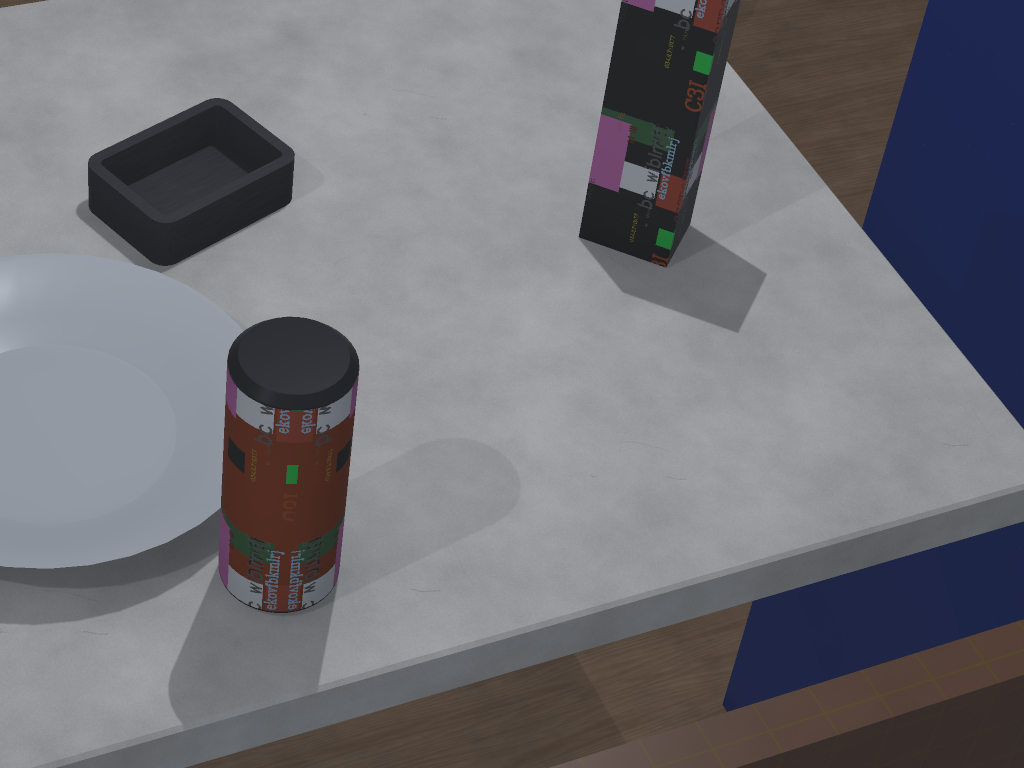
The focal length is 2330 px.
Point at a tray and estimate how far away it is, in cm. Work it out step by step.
Position in the image: (190, 181)
Edges: (105, 223), (277, 137)
Apparent size = √((277 − 105)² + (223 − 137)²) = 192 px
Physical size ≈ 9.9 cm
Distance from the camera = focal length × physical size ÷ apparent size = 2330 × 9.9 ÷ 192 = 120.1 cm
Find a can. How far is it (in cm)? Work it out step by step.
Position in the image: (286, 462)
Edges: (223, 462), (349, 467)
Apparent size = √((349 − 223)² + (467 − 462)²) = 126 px
Physical size ≈ 5.2 cm
Distance from the camera = focal length × physical size ÷ apparent size = 2330 × 5.2 ÷ 126 = 96.2 cm
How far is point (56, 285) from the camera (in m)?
1.12
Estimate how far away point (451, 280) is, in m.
1.18
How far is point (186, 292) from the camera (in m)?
1.12
